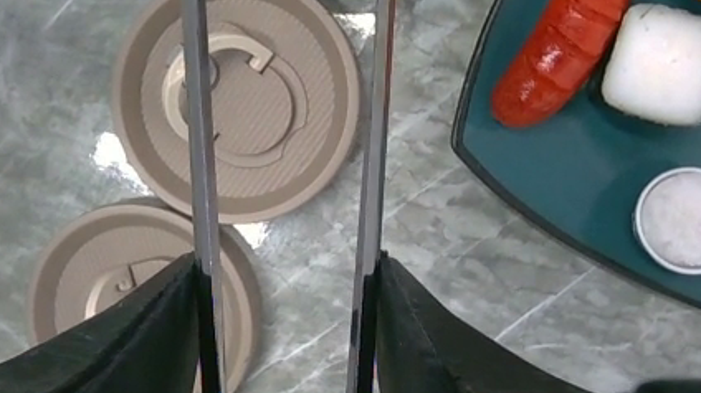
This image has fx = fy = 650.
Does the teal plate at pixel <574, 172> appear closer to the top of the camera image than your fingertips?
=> Yes
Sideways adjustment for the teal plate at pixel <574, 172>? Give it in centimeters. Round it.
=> Right: 12 cm
